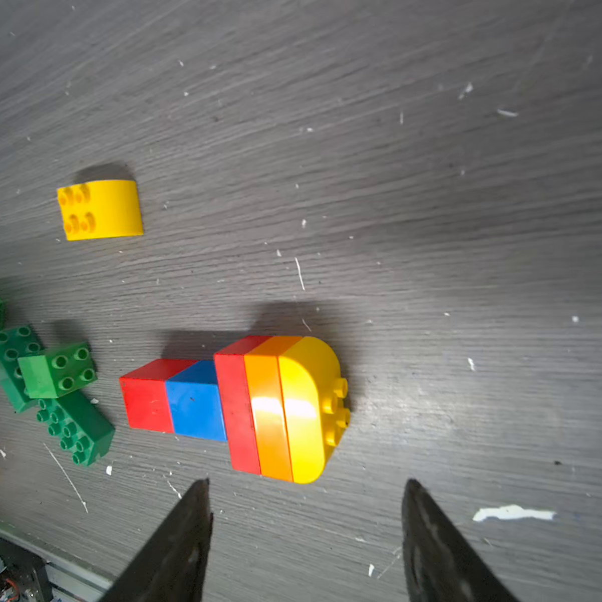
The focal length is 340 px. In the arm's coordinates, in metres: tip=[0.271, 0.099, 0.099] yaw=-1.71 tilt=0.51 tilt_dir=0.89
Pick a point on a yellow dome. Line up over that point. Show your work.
Yellow dome: at (311, 409)
Going straight down, the gripper lands at: (389, 377)
Gap right in the picture ~ -0.025 m
Gap up in the picture ~ -0.004 m
Picture right, in the arm's axes = (cos(yaw), sin(yaw)) = (cos(-1.71), sin(-1.71)) = (-0.139, -0.990)
Picture up, in the arm's axes = (-sin(yaw), cos(yaw)) = (0.990, -0.139)
Move = gap right * picture right + gap up * picture up = -0.025 * (-0.139, -0.990) + (-0.004) * (0.990, -0.139) = (0.000, 0.025) m
Target = tip + move = (0.271, 0.099) + (0.000, 0.025) = (0.271, 0.124) m
Distance to move = sqrt(0.000**2 + 0.025**2) = 0.025 m
Lined up before the move (within 0.02 m)? 0.025 >= 0.02, so no
